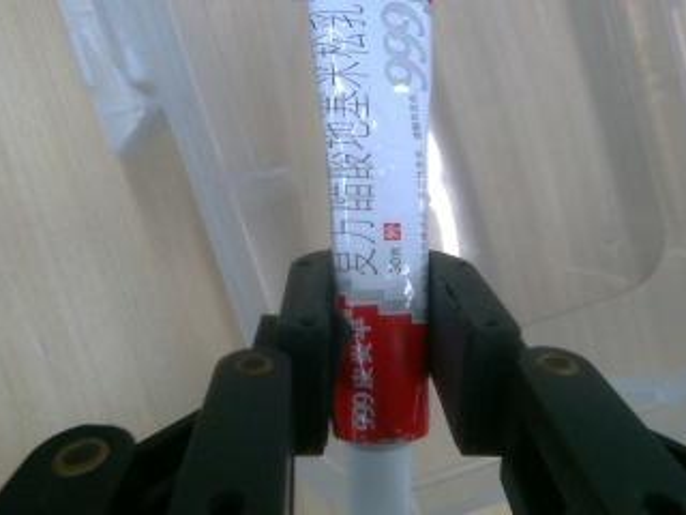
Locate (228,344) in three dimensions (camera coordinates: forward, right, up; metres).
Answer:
(0.223, -0.055, -0.042)

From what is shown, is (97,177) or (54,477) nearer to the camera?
(54,477)

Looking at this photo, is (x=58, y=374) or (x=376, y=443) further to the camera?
(x=58, y=374)

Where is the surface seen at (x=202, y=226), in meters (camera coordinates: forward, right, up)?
(0.216, -0.065, 0.015)

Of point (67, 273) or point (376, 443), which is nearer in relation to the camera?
point (376, 443)

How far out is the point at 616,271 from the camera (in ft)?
0.76

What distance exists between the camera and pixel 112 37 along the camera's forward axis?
0.20 m

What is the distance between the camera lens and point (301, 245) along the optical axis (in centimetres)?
22.0

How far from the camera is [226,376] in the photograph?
0.07 metres

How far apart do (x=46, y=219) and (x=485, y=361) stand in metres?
0.21

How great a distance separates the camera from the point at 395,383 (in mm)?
86

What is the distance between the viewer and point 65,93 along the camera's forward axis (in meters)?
0.20

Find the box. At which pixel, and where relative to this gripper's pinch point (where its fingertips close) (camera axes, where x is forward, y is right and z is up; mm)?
(519, 179), offset (112, 78, 44)

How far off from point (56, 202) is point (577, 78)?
25.0cm

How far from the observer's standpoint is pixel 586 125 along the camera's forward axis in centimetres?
22.4

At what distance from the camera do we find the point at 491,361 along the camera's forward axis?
7.2 centimetres

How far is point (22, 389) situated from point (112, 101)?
0.14 m

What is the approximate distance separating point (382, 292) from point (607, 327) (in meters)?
0.20
